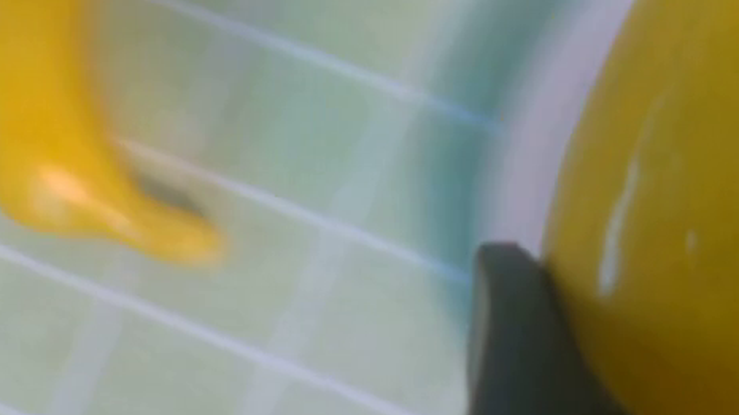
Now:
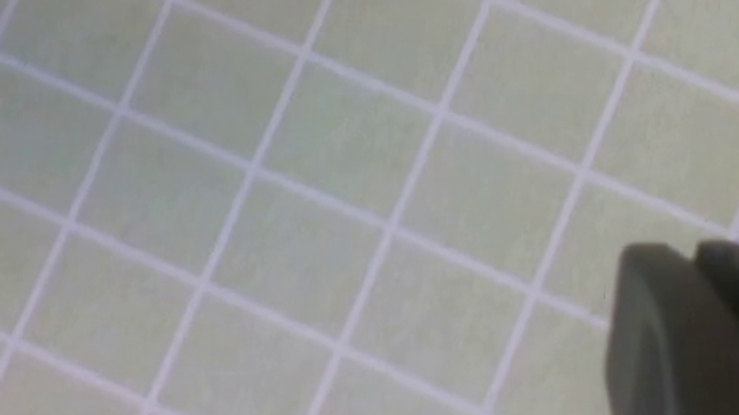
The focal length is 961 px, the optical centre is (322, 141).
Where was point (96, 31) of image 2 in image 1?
out of view
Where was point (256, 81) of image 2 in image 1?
out of view
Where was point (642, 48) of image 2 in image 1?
out of view
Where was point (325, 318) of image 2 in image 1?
out of view
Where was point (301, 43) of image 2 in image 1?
out of view
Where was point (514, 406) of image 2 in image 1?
out of view
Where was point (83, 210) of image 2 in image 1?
out of view
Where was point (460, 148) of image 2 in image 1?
out of view
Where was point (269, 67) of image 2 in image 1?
out of view
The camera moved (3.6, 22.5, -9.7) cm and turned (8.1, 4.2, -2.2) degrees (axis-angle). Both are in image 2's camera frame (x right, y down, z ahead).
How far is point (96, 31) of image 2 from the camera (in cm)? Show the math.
Same point in image 1: out of view, so can't triangulate
Depth ≈ 34.4 cm
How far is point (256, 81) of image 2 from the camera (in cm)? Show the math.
Same point in image 1: out of view, so can't triangulate
Depth ≈ 33.7 cm
